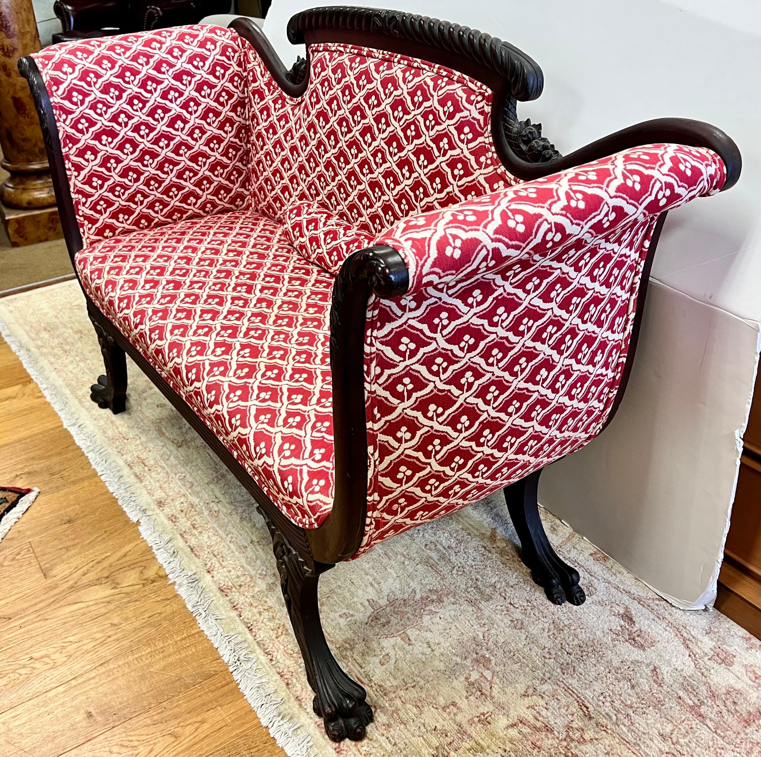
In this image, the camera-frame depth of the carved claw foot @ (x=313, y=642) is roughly 7 feet.
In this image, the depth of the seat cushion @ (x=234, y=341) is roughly 7 feet.
